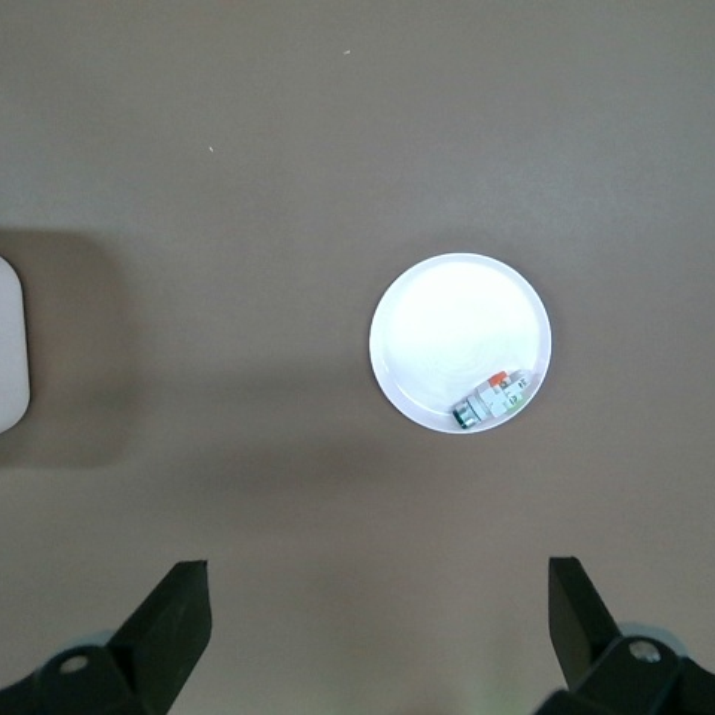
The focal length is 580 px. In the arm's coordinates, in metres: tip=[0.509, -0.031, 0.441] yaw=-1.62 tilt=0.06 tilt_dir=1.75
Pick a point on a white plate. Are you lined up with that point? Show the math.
White plate: at (462, 319)
Going straight down, the gripper lands at: (427, 362)
Offset right in the picture ≈ 0.037 m
Offset up in the picture ≈ 0.045 m
Picture right, in the arm's axes = (cos(yaw), sin(yaw)) = (cos(-1.62), sin(-1.62)) = (-0.049, -0.999)
Picture up, in the arm's axes = (-sin(yaw), cos(yaw)) = (0.999, -0.049)
Move = offset right × picture right + offset up × picture up = 0.037 × (-0.049, -0.999) + 0.045 × (0.999, -0.049) = (0.043, -0.039) m
New position = tip + move = (0.509, -0.031) + (0.043, -0.039) = (0.552, -0.070) m
Length of the move = √(0.043² + (-0.039)²) = 0.058 m
Lined up (within 0.02 m)? 0.058 ≥ 0.02, so no
